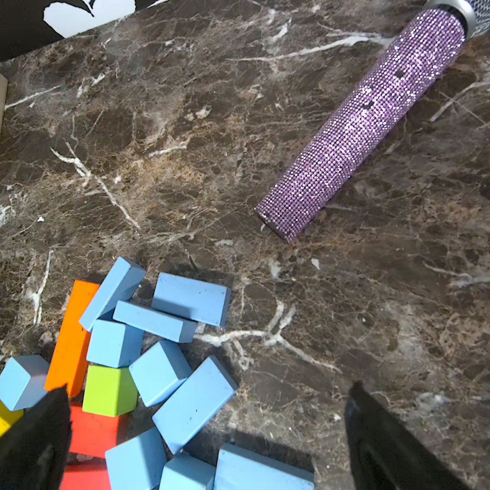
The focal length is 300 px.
- Taking error as where the robot ended minus where it should be, in image x increasing rightward: if it should be at the orange brick at column 69, row 363 but ended at the long blue brick at column 171, row 327, is the error positive or negative?
= positive
- If you stood beside the camera facing the same way as the lens, which side is the orange brick at column 69, row 363 on, right or left?
= left
- If the long blue brick at column 171, row 327 must end up exactly halfway across the photo, which way does it travel, left or right?
= right
